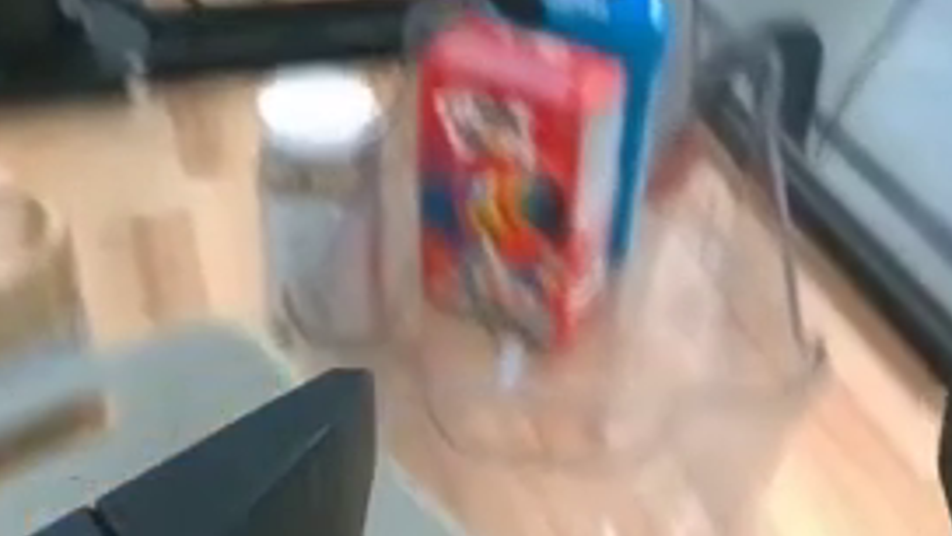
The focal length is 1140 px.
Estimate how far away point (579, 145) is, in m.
0.440
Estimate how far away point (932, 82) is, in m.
2.635
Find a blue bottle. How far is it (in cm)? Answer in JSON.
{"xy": [610, 19], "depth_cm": 47.0}
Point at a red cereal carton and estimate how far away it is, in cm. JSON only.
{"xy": [519, 89], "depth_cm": 43.8}
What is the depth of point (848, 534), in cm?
42.7
